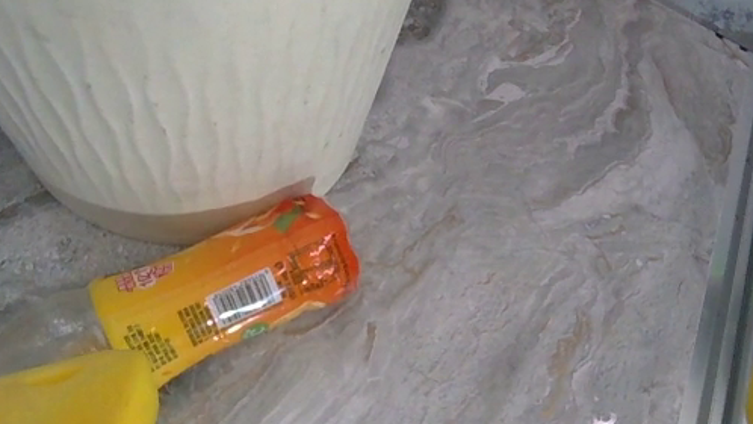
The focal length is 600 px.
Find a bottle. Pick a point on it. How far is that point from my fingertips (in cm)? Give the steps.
Where the fingertips would meet: pixel (449, 384), depth ≈ 9.3 cm
Bottle: pixel (280, 265), depth ≈ 30.3 cm
Forward = object depth - fingertip depth = 30.3 - 9.3 = 21.0 cm
Right of the fingertips ≈ -8.3 cm
Down from the fingertips ≈ 1.8 cm
Distance = √(forward² + right² + down²) = √(21.0² + (-8.3)² + 1.8²) = 22.7 cm
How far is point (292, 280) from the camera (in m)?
0.305
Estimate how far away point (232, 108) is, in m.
0.247
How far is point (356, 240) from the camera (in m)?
0.387
